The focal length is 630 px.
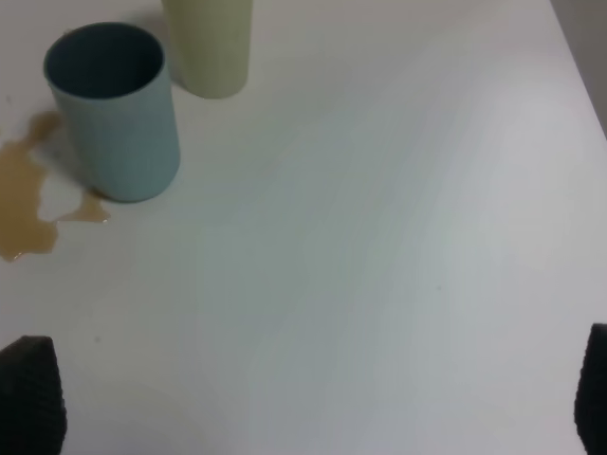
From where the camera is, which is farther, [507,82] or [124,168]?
[507,82]

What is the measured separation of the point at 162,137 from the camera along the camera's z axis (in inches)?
15.72

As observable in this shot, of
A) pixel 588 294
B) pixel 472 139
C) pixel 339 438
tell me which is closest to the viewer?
pixel 339 438

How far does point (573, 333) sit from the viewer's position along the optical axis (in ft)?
1.285

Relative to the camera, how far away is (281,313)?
390 mm

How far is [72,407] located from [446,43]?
0.414 m

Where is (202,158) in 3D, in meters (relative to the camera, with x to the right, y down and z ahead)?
(-0.073, -0.050, 0.463)

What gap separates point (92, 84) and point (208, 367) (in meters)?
0.198

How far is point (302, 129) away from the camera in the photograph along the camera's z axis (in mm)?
486

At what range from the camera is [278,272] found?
1.337 feet

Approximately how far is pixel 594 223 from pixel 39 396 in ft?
1.367

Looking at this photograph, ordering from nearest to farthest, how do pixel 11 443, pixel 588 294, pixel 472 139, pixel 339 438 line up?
1. pixel 11 443
2. pixel 339 438
3. pixel 588 294
4. pixel 472 139

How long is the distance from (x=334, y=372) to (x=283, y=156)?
0.566 ft

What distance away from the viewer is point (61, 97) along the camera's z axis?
35.4 cm

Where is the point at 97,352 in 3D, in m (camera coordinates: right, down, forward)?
(-0.119, 0.072, 0.369)

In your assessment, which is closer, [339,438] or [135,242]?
[339,438]

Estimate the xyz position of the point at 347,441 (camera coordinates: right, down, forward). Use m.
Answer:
(0.024, 0.116, 0.345)

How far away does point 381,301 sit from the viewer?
0.399 m

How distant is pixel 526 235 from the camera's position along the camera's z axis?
1.429 ft

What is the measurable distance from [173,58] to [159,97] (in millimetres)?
172

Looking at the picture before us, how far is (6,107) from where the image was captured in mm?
483

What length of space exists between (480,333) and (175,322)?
7.28 inches

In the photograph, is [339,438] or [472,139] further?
[472,139]
